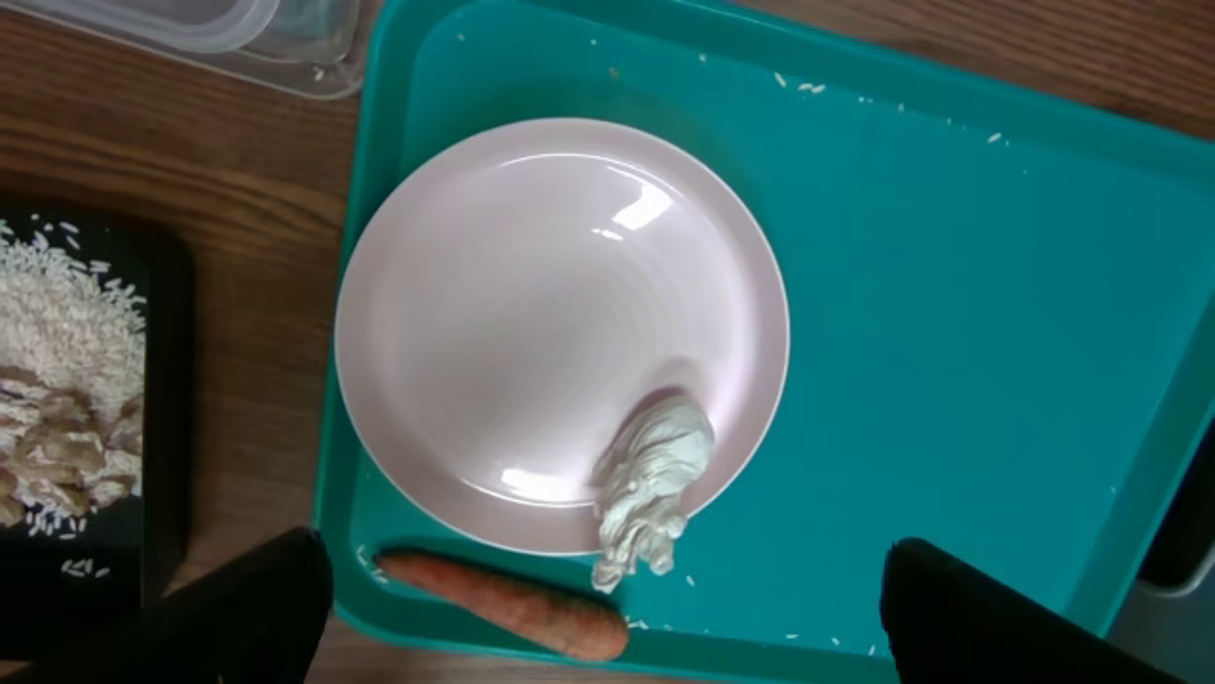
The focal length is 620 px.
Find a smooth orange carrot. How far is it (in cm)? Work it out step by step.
Pixel: (576, 626)
Edge pixels: (375, 560), (626, 643)
Apparent size = √((626 - 375)² + (643 - 560)²) = 264 px
Real size ≈ 12.5 cm
Depth = focal length × real size / apparent size = 620 × 12.5 / 264 = 29.4 cm
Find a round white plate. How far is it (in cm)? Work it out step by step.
Pixel: (562, 291)
Edge pixels: (352, 415), (769, 251)
Apparent size = √((769 - 352)² + (415 - 251)²) = 448 px
Real size ≈ 18.4 cm
Depth = focal length × real size / apparent size = 620 × 18.4 / 448 = 25.5 cm
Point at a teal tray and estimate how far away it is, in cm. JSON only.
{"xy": [984, 217], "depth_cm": 27.8}
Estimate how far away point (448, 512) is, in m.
0.271
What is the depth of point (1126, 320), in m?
0.298
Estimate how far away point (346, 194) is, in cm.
25.3
